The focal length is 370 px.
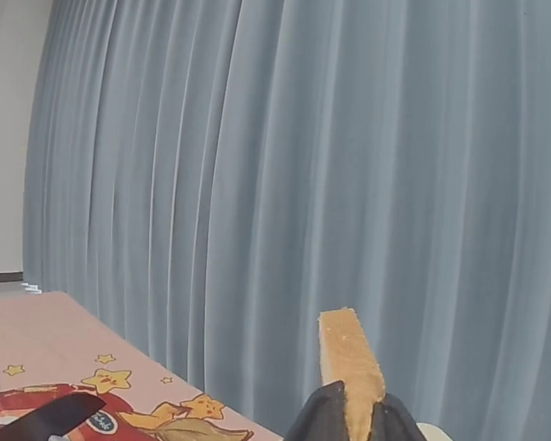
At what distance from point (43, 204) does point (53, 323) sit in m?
2.519

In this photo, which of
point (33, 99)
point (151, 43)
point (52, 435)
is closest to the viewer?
point (52, 435)

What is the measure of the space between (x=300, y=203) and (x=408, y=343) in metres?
0.505

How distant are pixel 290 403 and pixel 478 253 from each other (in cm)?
78.7

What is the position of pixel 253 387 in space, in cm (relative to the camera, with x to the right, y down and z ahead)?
(-8.5, 54.4, 117.5)

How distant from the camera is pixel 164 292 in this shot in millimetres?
1555

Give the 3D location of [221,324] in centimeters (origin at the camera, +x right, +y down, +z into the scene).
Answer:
(-18.7, 34.9, 125.0)

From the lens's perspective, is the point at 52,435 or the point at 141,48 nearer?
the point at 52,435

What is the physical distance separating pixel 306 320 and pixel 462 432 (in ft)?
1.710

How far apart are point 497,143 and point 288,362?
34.56 inches

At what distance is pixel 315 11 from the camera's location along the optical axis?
3.417ft

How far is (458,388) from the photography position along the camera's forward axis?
29.15 inches

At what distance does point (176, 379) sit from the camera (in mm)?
597

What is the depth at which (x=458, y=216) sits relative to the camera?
29.00 inches

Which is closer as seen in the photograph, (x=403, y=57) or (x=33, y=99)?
(x=403, y=57)

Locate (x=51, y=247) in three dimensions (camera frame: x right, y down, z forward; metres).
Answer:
(-1.702, 0.211, 2.680)

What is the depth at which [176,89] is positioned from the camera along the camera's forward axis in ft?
4.865

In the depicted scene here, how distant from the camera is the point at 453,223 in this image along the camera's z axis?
2.450 ft

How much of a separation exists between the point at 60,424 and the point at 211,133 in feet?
3.410

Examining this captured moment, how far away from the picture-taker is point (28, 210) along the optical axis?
125.80 inches

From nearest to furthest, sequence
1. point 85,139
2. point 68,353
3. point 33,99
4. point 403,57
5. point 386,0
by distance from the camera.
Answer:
point 68,353, point 403,57, point 386,0, point 85,139, point 33,99

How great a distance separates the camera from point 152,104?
162.8 cm

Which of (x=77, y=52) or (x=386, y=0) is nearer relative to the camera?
(x=386, y=0)
